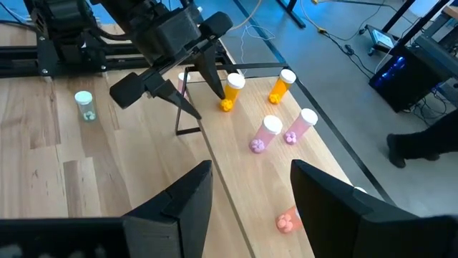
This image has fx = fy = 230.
Question: A card covers exactly one half of the image, right or left. Which half must it be if the pink bottle seen at (305, 121) is hidden?
Answer: right

Question: Suppose a robot must pull the pink bottle seen at (305, 121), not push it, so it ends up further off-centre in the image. Which side of the pink bottle seen at (305, 121) should the gripper hold, right or left?
Answer: right

